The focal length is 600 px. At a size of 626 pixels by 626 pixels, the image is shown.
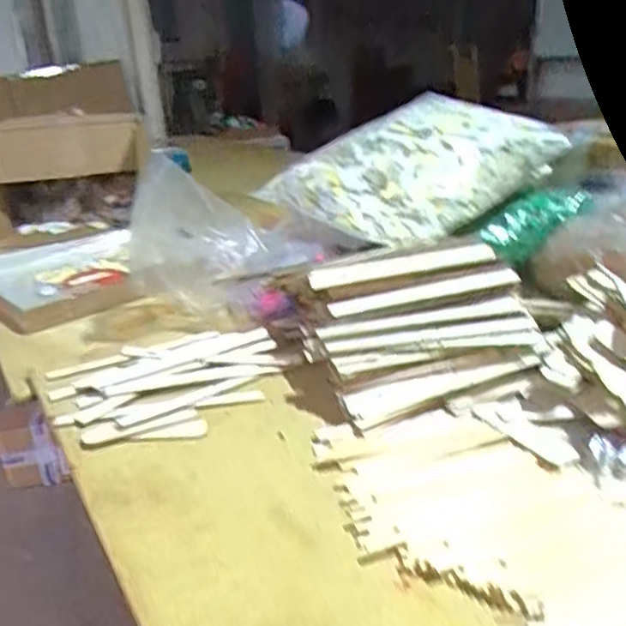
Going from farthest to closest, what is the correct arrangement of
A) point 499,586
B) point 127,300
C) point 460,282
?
point 127,300 → point 460,282 → point 499,586

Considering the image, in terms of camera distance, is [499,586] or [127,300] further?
[127,300]

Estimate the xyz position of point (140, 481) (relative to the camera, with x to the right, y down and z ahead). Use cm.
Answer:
(-14.0, 13.7, 48.7)

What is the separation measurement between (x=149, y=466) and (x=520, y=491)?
29.5 cm

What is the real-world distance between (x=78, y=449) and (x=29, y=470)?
1.150 meters

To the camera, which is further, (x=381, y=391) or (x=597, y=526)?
(x=381, y=391)

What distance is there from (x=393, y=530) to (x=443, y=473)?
0.236 ft

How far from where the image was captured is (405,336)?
22.10 inches

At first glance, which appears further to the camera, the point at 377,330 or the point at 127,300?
the point at 127,300

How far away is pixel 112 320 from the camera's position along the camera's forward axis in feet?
2.747

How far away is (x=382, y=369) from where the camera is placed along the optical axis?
0.553 metres

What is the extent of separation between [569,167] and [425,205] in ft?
1.151

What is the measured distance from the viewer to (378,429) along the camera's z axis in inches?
20.51

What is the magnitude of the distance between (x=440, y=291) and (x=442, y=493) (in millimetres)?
219

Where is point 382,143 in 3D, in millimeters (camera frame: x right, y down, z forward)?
(92, -222, 784)

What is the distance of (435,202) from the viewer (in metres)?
0.744

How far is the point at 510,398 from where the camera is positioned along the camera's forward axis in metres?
0.545

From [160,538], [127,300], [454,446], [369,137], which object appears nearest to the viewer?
[160,538]

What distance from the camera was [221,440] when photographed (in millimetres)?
538

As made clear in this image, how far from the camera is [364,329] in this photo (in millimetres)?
563

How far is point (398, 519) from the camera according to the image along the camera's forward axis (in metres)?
0.428

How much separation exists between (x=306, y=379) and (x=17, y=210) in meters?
0.959

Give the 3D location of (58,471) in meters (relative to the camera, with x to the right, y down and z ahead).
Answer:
(-0.642, 0.400, 1.514)
